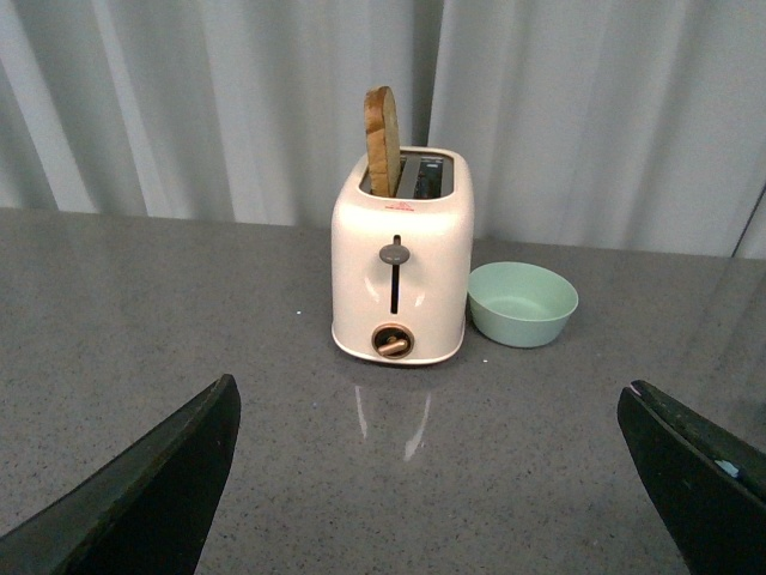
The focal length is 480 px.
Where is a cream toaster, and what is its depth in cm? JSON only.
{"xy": [402, 246], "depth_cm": 37.6}
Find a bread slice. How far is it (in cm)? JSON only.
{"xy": [381, 126], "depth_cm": 41.0}
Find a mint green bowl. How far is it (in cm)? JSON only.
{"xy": [522, 302], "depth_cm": 56.9}
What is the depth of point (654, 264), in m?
0.68
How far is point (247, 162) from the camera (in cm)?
69.0
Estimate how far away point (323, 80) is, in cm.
63.8
